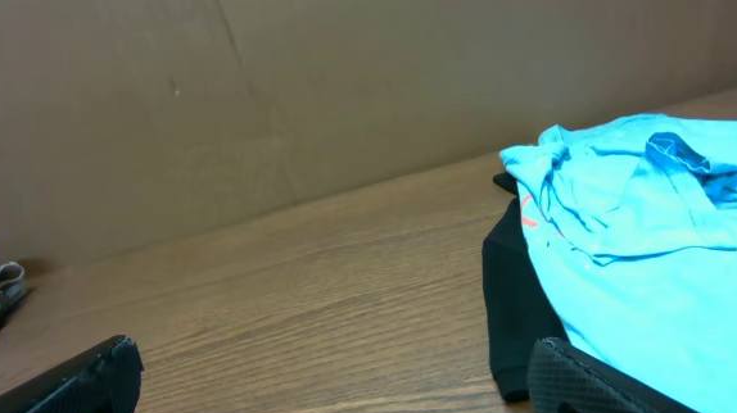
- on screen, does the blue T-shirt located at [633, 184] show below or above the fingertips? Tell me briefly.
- In the photo, the blue T-shirt located at [633, 184] is above the fingertips.
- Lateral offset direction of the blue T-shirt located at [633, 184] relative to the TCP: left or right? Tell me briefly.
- The blue T-shirt? right.
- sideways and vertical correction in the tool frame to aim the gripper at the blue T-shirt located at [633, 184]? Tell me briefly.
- You'd move 275 mm to the right and 67 mm down.
